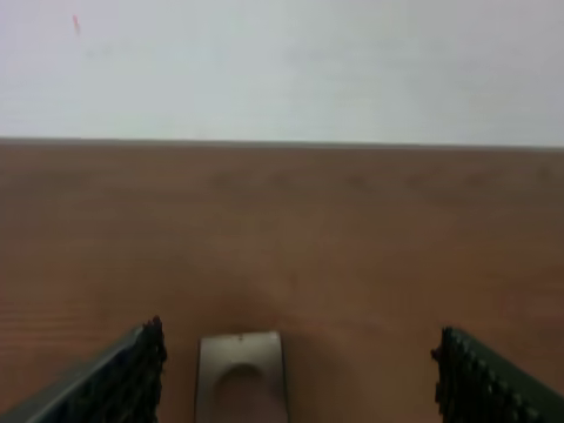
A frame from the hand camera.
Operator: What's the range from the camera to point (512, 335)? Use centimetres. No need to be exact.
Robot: 38 centimeters.
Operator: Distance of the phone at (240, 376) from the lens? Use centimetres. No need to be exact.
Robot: 34 centimeters.
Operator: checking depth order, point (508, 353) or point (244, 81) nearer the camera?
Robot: Point (508, 353).
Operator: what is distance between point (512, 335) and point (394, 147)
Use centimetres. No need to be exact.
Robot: 36 centimeters.
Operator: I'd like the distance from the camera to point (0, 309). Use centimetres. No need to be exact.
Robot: 38 centimeters.
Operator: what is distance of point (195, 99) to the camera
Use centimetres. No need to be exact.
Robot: 56 centimeters.
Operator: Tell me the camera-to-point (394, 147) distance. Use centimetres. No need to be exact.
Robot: 65 centimeters.
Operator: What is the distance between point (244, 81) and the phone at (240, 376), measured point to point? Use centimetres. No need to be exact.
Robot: 39 centimeters.
